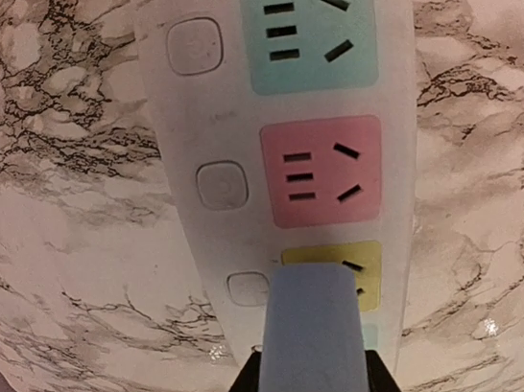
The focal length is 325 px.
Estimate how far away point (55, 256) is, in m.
0.14
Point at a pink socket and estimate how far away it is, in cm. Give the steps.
Location: (320, 170)
Opposite edges: (266, 177), (381, 166)
Apparent size = sqrt((381 - 266)**2 + (177 - 166)**2) = 116 px
Real size ~ 3.4 cm
Depth = focal length * real size / apparent size = 325 * 3.4 / 116 = 9.5 cm
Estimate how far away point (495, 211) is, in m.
0.14
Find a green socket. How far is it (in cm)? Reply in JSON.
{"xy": [309, 26], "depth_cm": 7.4}
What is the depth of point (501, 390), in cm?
22.4
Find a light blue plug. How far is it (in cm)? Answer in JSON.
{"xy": [315, 344], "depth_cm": 7.6}
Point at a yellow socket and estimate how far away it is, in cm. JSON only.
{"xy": [368, 269], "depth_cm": 11.1}
